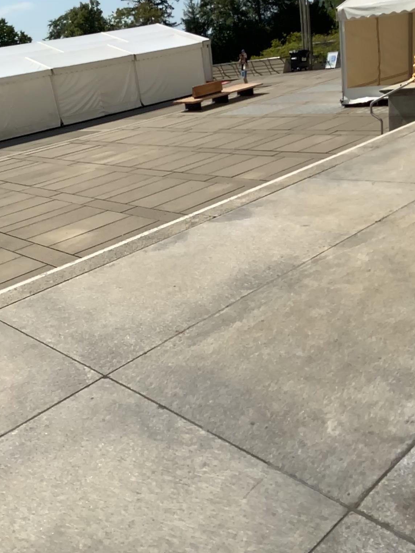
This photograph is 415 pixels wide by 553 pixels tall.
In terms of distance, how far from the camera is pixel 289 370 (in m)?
2.57

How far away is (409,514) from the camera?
5.78ft

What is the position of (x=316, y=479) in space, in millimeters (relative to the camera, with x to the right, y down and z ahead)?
(368, 686, 1945)

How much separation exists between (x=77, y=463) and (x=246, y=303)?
138cm

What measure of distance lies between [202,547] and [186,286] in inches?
76.6

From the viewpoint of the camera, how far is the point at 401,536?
1.69 meters

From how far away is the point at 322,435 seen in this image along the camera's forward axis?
2135mm

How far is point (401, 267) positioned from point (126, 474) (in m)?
2.05

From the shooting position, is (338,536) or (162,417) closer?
(338,536)

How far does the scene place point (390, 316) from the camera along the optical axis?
9.50ft

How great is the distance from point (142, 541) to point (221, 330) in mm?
1313

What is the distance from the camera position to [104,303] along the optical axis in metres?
3.41

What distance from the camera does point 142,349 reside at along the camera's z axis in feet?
9.50

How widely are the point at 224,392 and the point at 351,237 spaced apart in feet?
6.09

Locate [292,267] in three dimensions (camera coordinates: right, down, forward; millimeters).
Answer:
(526, -54, 3556)

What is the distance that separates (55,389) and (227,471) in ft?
3.29

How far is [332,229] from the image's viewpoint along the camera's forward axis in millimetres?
4142

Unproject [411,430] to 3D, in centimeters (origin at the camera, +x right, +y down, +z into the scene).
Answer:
(75, 56, 212)

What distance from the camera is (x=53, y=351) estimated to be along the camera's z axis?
121 inches
